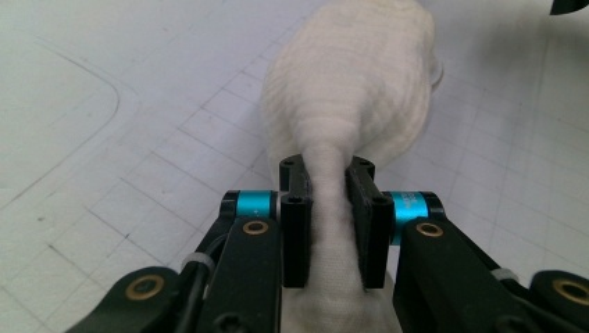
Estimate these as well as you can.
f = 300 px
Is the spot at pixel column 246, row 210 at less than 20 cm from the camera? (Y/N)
Y
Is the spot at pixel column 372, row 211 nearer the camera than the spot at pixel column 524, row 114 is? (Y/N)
Y
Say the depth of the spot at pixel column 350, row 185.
9.3 cm
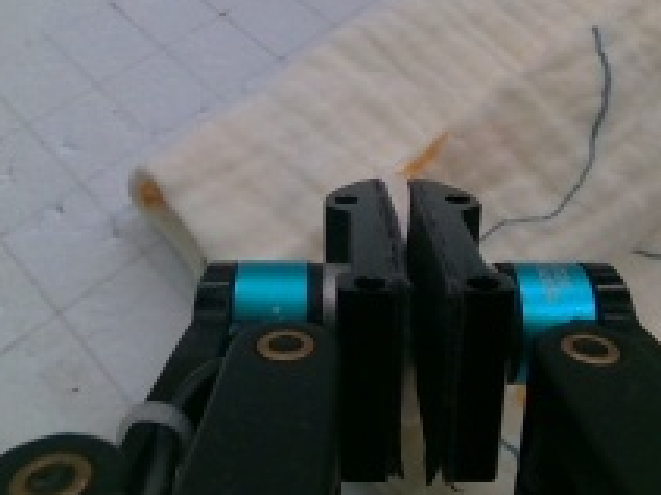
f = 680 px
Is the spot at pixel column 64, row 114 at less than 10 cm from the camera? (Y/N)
N
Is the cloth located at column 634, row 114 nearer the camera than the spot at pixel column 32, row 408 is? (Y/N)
N
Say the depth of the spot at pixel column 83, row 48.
17.2 cm
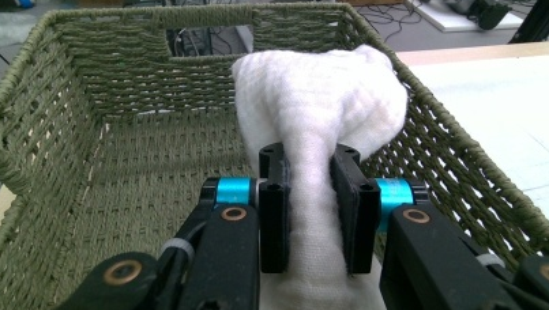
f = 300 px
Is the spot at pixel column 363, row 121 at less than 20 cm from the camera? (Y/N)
Y
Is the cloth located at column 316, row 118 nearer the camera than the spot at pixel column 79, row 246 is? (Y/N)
Y
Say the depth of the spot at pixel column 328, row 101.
11.9 cm
